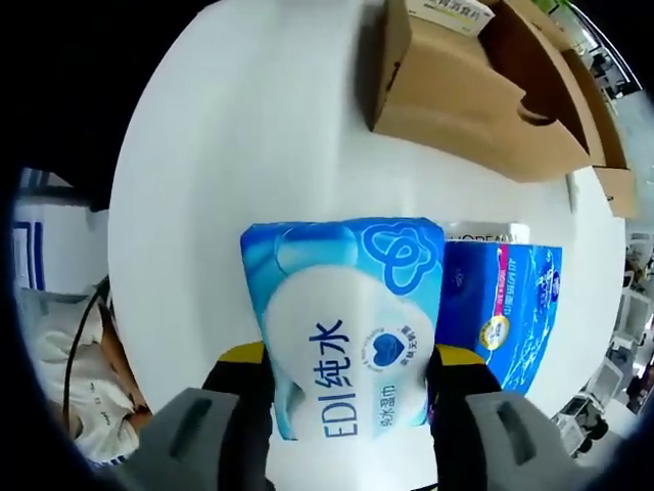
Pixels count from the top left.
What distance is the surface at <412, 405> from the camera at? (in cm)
7.6cm
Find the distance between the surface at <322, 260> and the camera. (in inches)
2.7in
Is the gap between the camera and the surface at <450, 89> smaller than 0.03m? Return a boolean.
false
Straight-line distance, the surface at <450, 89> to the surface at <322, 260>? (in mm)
104mm
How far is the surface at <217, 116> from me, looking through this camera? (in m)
0.137m
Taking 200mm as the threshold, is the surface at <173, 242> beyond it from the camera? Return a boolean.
false
